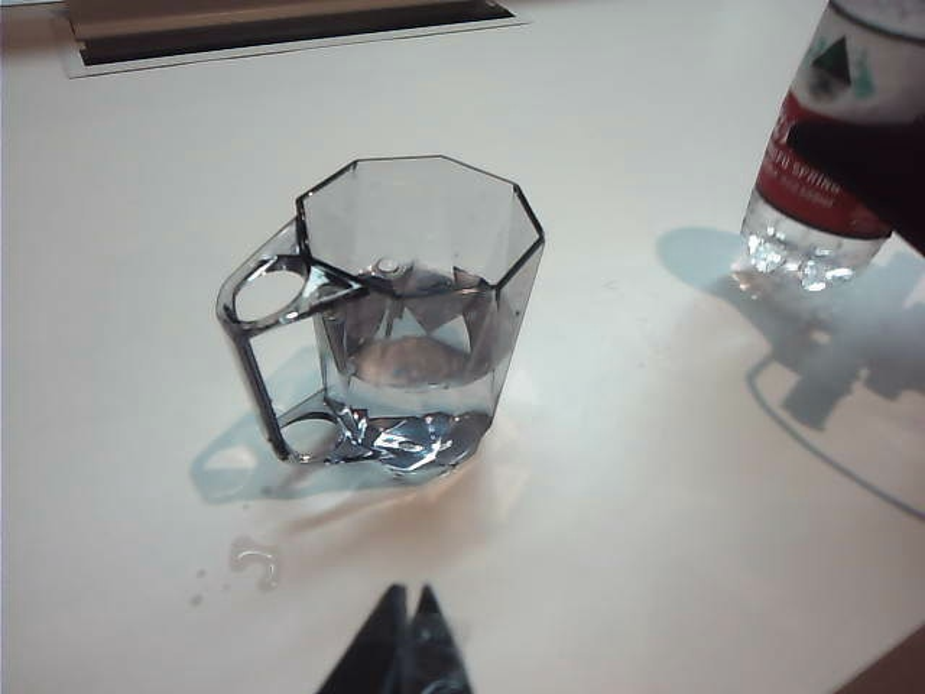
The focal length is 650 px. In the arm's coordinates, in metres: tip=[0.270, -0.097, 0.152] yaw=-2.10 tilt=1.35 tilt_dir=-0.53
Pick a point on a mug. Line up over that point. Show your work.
Mug: at (411, 311)
Spot straight below the gripper: below the picture
Offset right in the picture ≈ -0.011 m
Offset up in the picture ≈ 0.104 m
Picture right, in the arm's axes = (cos(yaw), sin(yaw)) = (cos(-2.10), sin(-2.10)) = (-0.505, -0.863)
Picture up, in the arm's axes = (-sin(yaw), cos(yaw)) = (0.863, -0.505)
Move = offset right × picture right + offset up × picture up = -0.011 × (-0.505, -0.863) + 0.104 × (0.863, -0.505) = (0.095, -0.043) m
New position = tip + move = (0.270, -0.097) + (0.095, -0.043) = (0.365, -0.140) m
Distance to move = √(0.095² + (-0.043)²) = 0.104 m
Lined up to begin with (within 0.02 m)? 0.104 ≥ 0.02, so no
